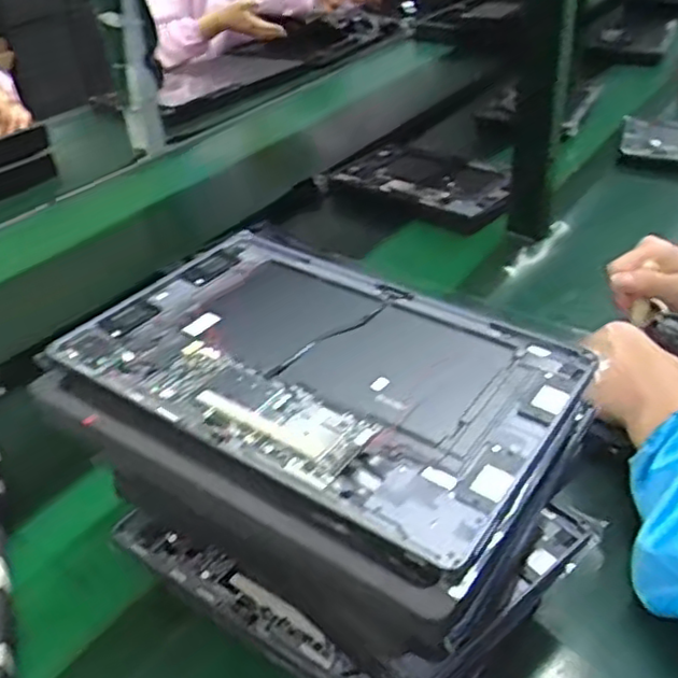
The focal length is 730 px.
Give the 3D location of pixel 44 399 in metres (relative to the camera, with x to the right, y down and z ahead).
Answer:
(-0.153, 0.032, 0.377)

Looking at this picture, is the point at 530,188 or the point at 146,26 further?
the point at 146,26

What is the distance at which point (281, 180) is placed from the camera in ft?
5.179

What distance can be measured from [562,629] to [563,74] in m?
0.516

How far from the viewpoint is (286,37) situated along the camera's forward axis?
1308mm

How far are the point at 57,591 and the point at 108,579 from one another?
0.121 ft

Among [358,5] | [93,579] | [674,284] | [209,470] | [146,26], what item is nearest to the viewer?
[209,470]

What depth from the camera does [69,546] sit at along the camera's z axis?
545 millimetres

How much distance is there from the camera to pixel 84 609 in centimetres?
50.7

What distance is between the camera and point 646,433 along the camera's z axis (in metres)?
0.507

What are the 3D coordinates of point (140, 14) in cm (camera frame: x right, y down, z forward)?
(-28.3, -46.3, 103.4)

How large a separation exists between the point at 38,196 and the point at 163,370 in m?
0.832

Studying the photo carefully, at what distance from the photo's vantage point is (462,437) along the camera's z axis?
352 millimetres

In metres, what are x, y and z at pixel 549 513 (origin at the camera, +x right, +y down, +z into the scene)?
(0.137, 0.114, 0.473)

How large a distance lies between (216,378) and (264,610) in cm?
16.7

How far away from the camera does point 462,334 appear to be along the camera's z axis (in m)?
0.418

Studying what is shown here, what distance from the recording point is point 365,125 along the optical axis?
5.428 ft

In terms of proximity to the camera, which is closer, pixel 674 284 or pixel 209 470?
pixel 209 470

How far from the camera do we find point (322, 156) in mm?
1587

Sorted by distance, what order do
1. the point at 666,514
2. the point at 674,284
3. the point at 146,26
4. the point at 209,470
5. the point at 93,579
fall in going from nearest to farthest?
the point at 209,470
the point at 666,514
the point at 93,579
the point at 674,284
the point at 146,26

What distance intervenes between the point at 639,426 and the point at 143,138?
34.73 inches

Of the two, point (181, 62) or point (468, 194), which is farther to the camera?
point (181, 62)

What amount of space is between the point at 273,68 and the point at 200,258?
961 millimetres
